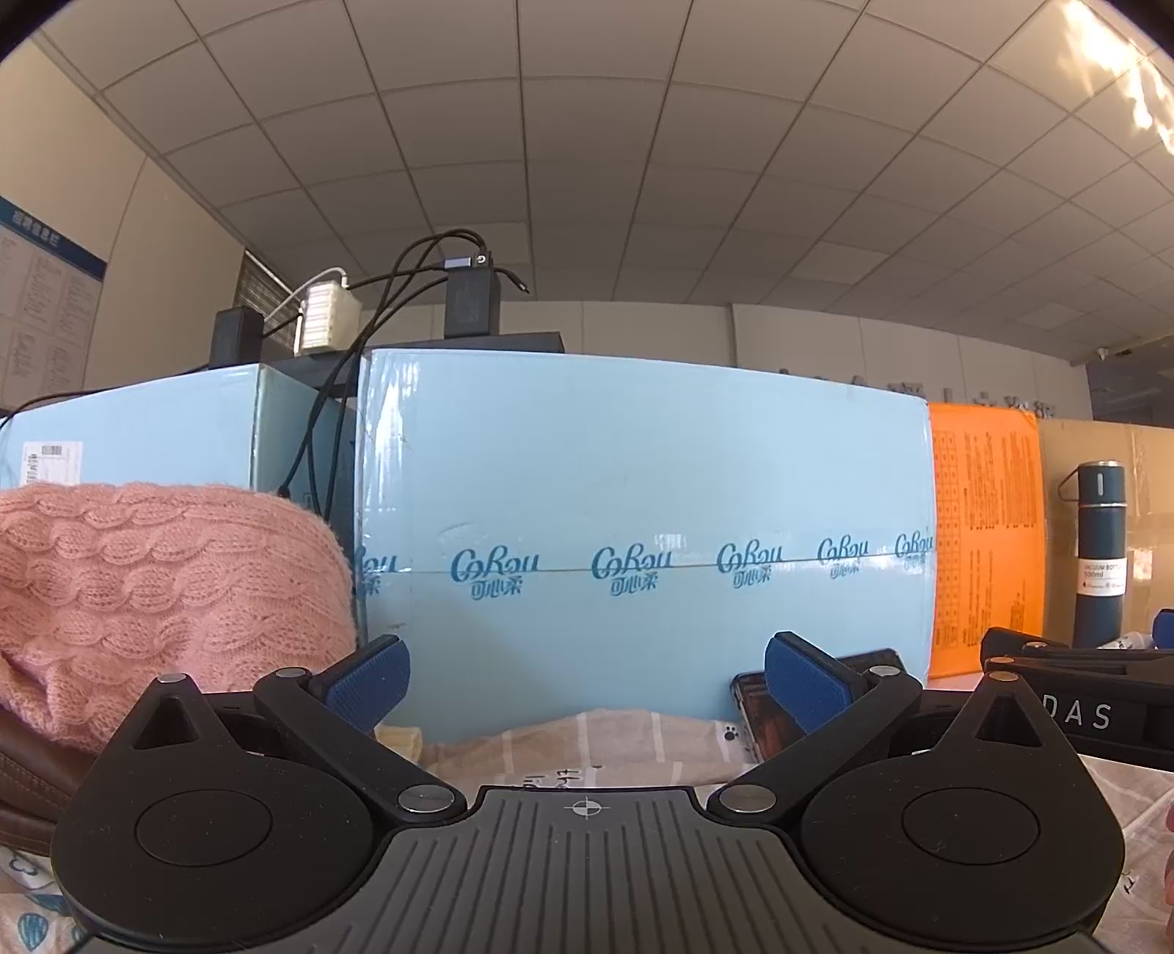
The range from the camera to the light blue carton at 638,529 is 351 millimeters.
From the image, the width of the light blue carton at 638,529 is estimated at 231 millimeters.
